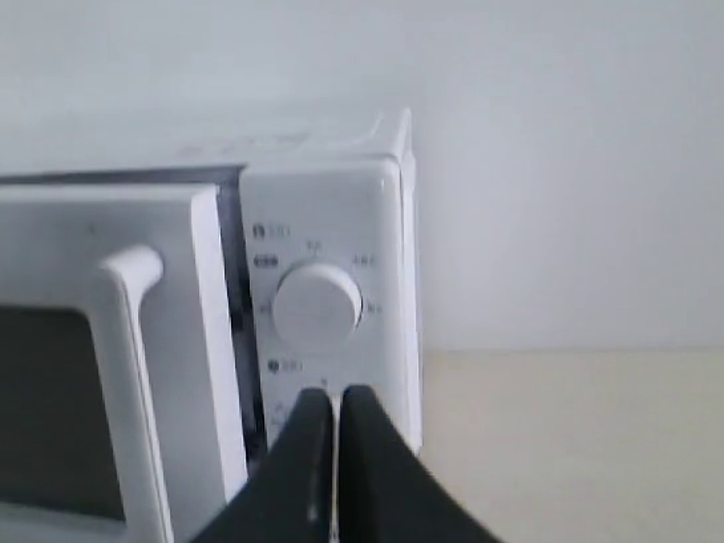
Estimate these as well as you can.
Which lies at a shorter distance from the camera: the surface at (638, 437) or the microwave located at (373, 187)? the microwave located at (373, 187)
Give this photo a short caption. White appliance with door ajar
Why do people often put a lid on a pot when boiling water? A lid keeps the heat in, so the water boils sooner.
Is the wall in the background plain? Yes, it is plain.
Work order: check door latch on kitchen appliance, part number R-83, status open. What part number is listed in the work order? R-83
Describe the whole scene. A white microwave with a round dial stands on a pale tabletop against a plain light wall. Its door, which has a thick handle and a dark window, is slightly open. Two dark gripper fingers reach in from the bottom of the view.
